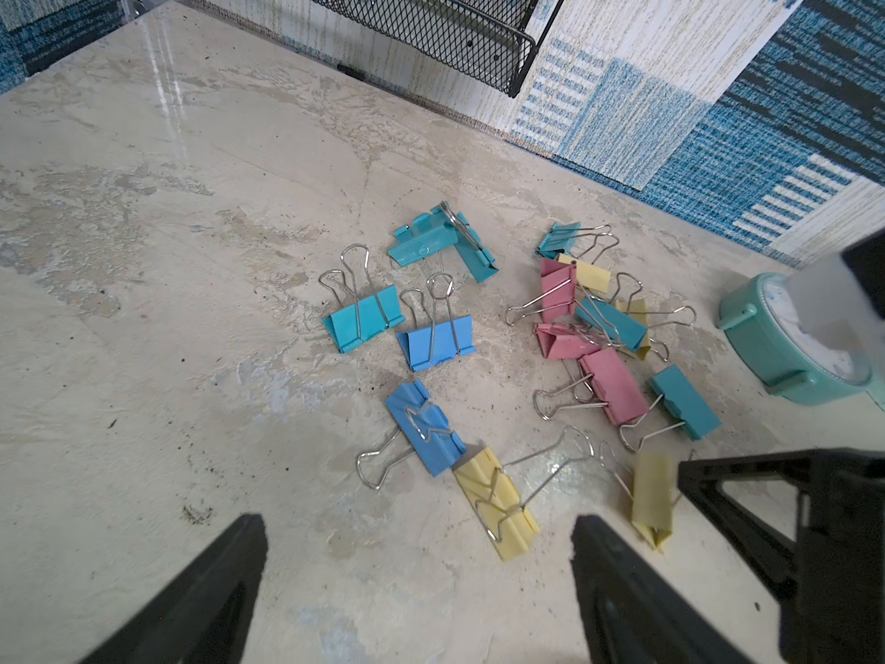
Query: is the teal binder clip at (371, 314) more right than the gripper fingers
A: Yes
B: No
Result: B: No
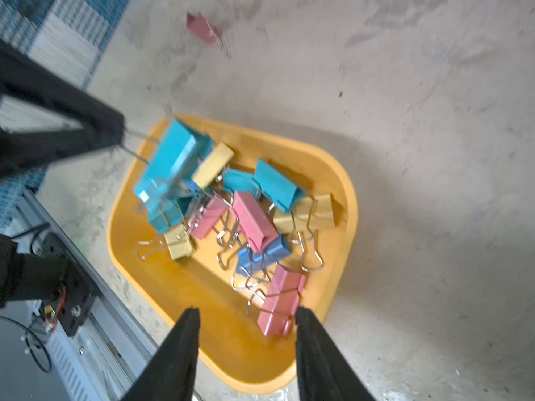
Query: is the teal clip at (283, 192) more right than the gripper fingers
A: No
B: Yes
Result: B: Yes
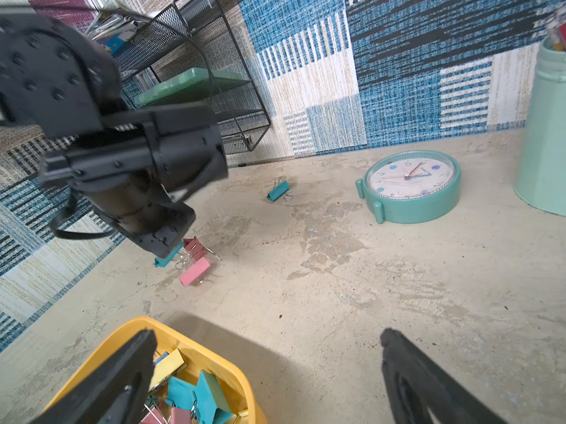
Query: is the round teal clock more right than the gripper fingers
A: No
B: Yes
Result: B: Yes
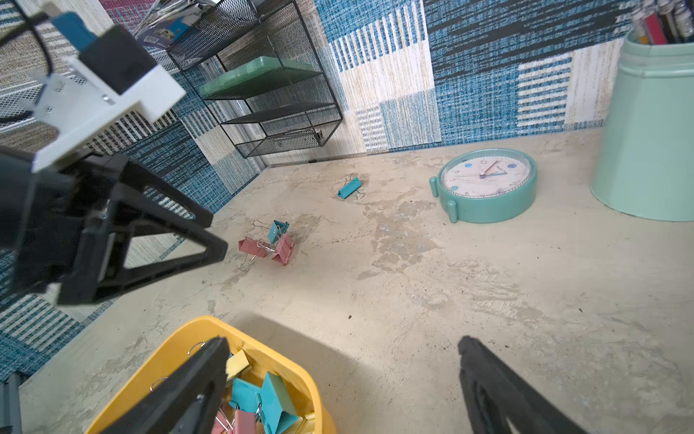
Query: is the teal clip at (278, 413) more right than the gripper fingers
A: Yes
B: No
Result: B: No
